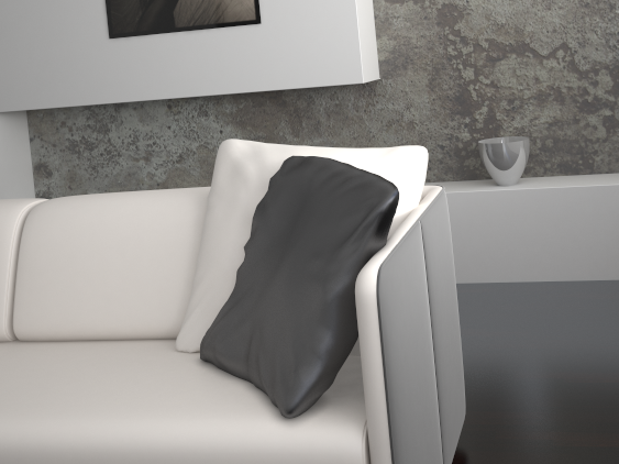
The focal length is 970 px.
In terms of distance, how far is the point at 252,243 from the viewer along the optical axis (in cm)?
222

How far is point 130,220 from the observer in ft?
8.32

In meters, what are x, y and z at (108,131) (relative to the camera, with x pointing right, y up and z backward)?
(-0.99, 0.50, -4.82)

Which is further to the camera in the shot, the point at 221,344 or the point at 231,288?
the point at 231,288

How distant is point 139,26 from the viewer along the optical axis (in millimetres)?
4344

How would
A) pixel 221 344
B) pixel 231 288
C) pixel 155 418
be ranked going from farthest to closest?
pixel 231 288
pixel 221 344
pixel 155 418

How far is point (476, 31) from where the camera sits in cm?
415

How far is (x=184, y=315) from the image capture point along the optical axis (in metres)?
2.45

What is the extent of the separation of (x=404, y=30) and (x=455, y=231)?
3.04 ft

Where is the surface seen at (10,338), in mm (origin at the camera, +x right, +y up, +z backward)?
(-771, -265, -2630)

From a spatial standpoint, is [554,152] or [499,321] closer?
[499,321]

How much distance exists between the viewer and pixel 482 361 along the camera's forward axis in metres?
3.18

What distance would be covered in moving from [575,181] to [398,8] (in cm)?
109

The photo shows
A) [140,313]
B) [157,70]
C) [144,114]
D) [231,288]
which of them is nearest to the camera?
[231,288]

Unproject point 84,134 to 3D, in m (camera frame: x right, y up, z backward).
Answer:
(-1.12, 0.49, -4.87)

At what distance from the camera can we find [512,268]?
159 inches

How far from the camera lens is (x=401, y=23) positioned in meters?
4.25

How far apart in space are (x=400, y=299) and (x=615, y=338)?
164 centimetres

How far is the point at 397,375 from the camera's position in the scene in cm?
180

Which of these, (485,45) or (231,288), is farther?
(485,45)

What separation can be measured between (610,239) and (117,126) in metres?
2.41

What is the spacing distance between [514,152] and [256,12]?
1.26 metres

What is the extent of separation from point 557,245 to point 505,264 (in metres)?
0.23
